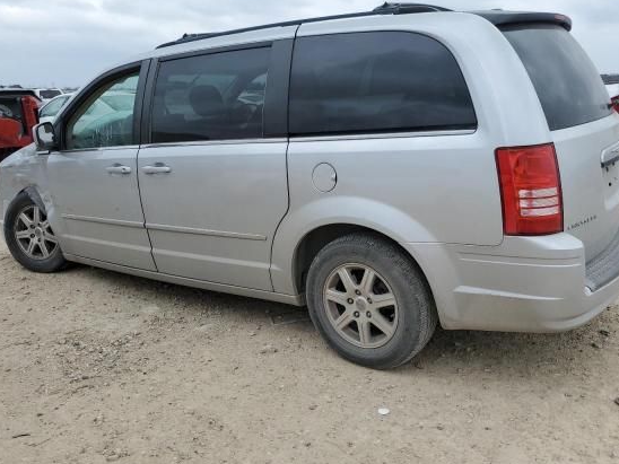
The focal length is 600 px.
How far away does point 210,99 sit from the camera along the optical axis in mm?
3627

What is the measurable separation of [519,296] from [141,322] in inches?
98.8

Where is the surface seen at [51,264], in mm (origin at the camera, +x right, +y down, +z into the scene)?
(-2168, 274, 5097)

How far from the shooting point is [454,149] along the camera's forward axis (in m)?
2.68

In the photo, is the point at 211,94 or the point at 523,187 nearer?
the point at 523,187

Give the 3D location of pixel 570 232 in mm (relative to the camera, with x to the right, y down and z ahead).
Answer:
(1174, 0, 2680)

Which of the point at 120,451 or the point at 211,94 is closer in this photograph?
the point at 120,451

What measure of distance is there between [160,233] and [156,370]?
970 mm

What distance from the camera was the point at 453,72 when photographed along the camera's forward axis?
2747mm

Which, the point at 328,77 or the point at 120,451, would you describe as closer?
the point at 120,451

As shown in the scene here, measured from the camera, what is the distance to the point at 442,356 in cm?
335

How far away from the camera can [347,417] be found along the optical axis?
111 inches

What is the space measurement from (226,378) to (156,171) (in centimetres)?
140

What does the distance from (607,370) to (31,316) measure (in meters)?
3.68

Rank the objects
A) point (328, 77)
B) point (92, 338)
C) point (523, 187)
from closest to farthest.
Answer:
point (523, 187) < point (328, 77) < point (92, 338)

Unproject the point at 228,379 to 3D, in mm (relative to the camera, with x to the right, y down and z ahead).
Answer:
(-430, 789, 3228)

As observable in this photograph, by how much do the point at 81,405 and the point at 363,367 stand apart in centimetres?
145

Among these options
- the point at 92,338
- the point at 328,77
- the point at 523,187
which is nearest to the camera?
the point at 523,187

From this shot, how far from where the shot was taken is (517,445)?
2.54 m

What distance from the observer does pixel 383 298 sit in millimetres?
3068

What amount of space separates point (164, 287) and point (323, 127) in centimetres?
224

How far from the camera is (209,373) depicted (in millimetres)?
3314

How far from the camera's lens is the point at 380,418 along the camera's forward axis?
2796 millimetres
